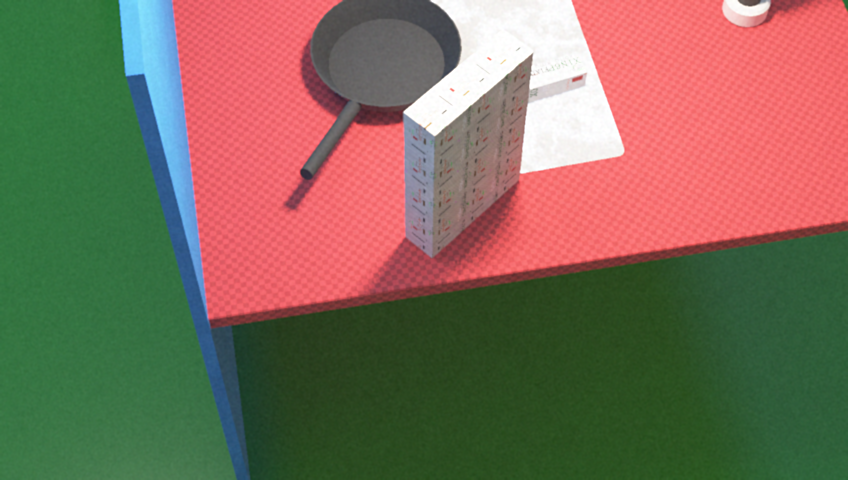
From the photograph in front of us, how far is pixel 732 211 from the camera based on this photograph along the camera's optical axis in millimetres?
2112

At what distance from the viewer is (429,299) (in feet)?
9.00

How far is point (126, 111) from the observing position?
2986 mm

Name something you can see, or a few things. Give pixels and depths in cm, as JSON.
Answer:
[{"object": "box", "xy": [465, 142], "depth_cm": 189.8}]

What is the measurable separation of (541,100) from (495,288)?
2.047ft

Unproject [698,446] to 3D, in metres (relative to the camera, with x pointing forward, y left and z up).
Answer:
(2.581, -0.504, -0.379)

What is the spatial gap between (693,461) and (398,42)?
94.4 cm

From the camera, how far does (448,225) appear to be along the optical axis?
2034 millimetres

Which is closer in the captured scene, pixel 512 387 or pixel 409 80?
pixel 409 80

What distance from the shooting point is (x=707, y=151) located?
2172 millimetres

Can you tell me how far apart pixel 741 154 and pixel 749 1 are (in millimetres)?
277

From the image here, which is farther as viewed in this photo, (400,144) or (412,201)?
(400,144)

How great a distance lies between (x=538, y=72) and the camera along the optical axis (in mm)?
2205

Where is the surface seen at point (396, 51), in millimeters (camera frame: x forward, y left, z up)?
(2269, 44, 304)

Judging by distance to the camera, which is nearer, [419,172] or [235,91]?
[419,172]

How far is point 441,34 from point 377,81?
134 mm

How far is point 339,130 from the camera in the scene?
212.0 cm

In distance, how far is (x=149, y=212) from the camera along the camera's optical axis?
2849mm
